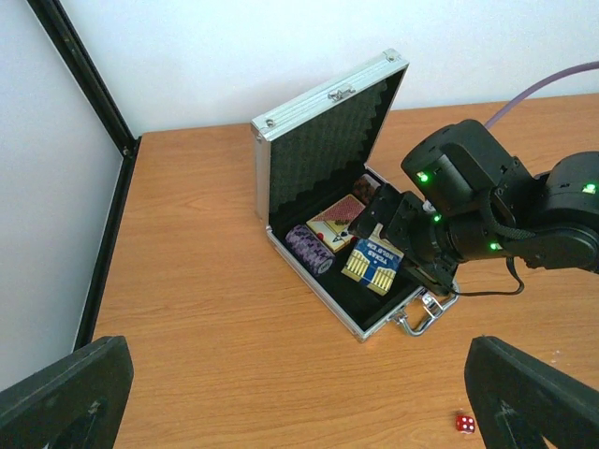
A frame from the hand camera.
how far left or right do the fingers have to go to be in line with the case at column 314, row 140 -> Right by 0.020 metres
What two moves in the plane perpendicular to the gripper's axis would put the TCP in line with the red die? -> Right by 0.186 metres, then down by 0.299 metres
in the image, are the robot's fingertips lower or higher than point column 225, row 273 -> Lower
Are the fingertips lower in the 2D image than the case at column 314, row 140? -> Yes
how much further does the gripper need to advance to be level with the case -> 0.383 metres
